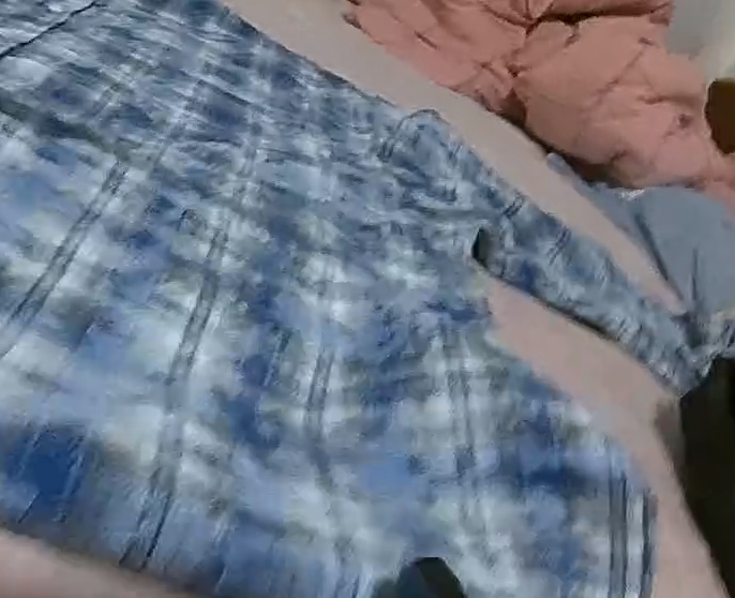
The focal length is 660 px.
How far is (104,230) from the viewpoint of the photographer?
19.7 centimetres

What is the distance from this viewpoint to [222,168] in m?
0.303

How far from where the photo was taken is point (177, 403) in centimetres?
15.3

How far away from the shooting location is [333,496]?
0.507 feet

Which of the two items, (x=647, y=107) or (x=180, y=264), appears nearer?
(x=180, y=264)

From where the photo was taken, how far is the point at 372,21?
0.992 m

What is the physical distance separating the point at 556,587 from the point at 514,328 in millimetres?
204

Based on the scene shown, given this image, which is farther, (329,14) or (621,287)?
(329,14)

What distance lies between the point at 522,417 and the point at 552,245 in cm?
33.3

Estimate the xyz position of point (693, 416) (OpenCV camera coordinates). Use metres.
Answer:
(0.191, 0.058, 0.341)

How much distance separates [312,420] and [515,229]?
31.5cm

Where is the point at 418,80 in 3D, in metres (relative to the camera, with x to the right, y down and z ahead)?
(0.079, -0.287, 0.843)

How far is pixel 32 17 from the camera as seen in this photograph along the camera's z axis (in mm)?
373

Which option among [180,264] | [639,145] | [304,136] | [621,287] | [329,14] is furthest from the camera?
[329,14]

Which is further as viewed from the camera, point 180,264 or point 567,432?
point 180,264

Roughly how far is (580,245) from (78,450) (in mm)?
478

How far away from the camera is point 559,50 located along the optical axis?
909mm

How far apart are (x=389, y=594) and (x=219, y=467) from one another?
0.048m

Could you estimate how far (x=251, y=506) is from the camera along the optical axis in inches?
5.41

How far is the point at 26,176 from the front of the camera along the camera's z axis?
193mm

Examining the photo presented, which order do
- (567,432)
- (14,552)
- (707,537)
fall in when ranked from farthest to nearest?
(707,537) > (567,432) > (14,552)

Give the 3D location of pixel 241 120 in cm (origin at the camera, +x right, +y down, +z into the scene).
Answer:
(-7.1, -10.8, 38.3)

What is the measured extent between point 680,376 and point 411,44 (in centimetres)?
67.9
